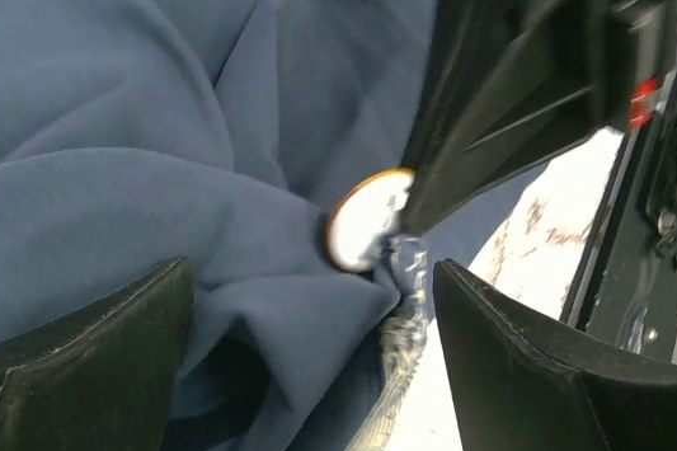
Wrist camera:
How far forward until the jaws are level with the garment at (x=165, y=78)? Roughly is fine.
~7 cm

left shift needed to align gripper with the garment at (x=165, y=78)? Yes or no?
Yes

